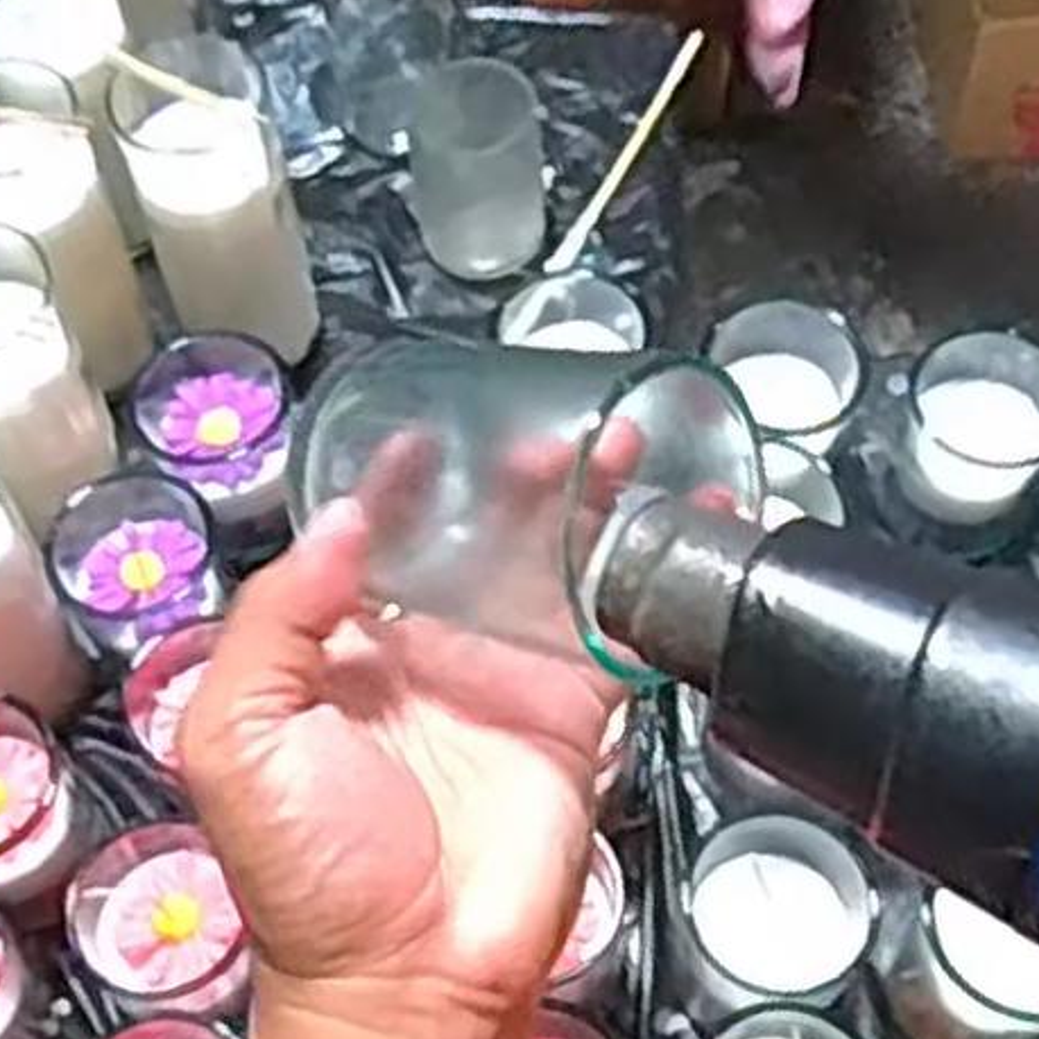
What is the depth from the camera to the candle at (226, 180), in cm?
78.2
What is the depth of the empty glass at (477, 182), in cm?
86.5
